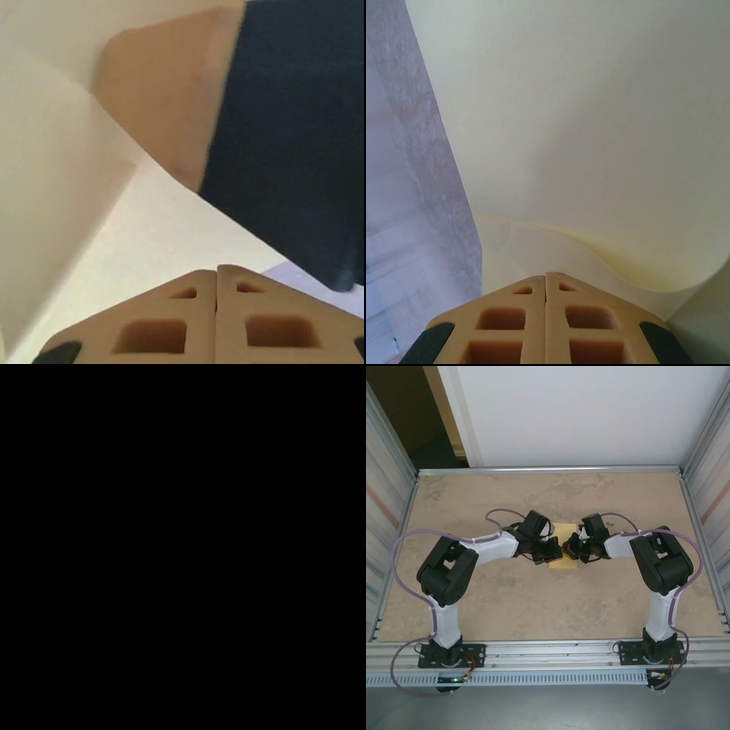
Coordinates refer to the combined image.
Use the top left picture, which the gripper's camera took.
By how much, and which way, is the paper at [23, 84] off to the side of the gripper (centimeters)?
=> Seen from the wrist camera, the paper at [23, 84] is offset from the fingertips by 4.1 cm left.
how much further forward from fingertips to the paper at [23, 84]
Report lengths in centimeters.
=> In the gripper's forward direction, the gap from the tips to the paper at [23, 84] measures 2.0 cm.
